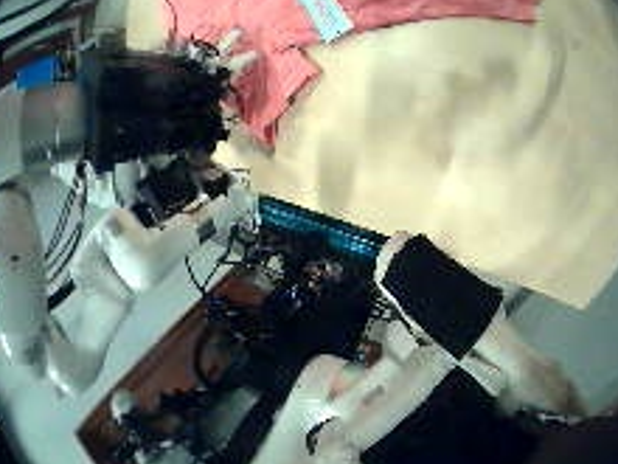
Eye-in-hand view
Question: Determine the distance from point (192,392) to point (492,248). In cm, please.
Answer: 85 centimeters.

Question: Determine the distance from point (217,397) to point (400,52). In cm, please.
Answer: 92 centimeters.

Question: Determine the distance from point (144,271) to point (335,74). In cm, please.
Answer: 42 centimeters.

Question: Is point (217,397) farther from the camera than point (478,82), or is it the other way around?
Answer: Point (217,397).

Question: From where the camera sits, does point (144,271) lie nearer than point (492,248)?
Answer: No.

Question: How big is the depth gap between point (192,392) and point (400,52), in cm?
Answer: 34 centimeters.

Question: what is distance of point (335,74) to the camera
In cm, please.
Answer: 23 centimeters.

